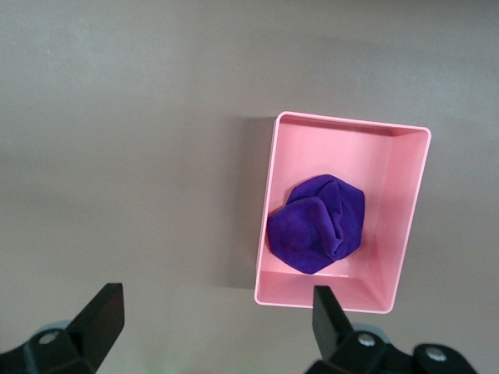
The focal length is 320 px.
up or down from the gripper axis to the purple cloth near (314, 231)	down
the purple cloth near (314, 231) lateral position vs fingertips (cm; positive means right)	14.3
